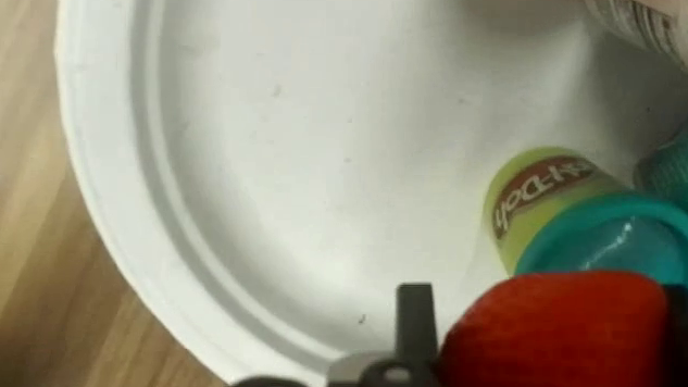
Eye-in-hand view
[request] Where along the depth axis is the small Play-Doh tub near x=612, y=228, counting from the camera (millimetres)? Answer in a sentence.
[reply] The camera sees the small Play-Doh tub near x=612, y=228 at a depth of 182 mm.
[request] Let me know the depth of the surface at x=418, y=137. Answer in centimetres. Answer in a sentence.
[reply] The surface at x=418, y=137 appears at a camera distance of 22.4 cm.
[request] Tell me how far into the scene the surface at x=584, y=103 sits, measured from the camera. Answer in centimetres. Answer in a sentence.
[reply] Relative to the camera, the surface at x=584, y=103 sits at a depth of 22.7 cm.
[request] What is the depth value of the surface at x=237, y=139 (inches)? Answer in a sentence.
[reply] The surface at x=237, y=139 sits 8.5 in from the camera.
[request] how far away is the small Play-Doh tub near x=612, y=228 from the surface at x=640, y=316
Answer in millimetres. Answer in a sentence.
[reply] The estimated distance from the small Play-Doh tub near x=612, y=228 to the surface at x=640, y=316 is 43 mm.
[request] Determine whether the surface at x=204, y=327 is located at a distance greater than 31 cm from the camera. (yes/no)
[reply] No.
